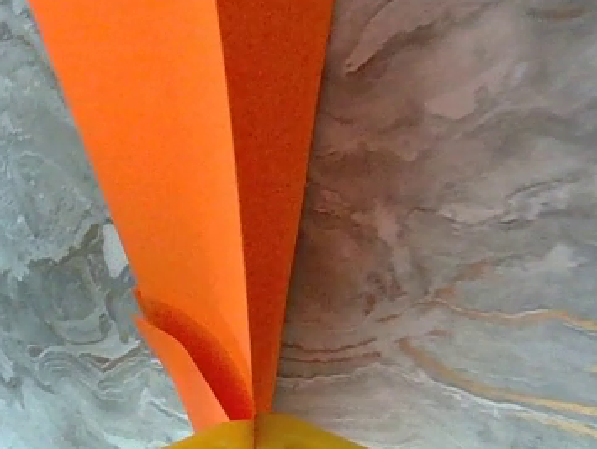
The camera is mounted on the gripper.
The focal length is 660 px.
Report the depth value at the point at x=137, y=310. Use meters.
0.212 meters
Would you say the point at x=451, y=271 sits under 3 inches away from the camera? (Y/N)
N
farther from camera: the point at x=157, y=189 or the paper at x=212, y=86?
the point at x=157, y=189
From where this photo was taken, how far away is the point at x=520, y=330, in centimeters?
12.9 centimeters
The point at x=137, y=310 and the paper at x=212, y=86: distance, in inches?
3.8 inches
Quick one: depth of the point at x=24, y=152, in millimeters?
237 millimeters
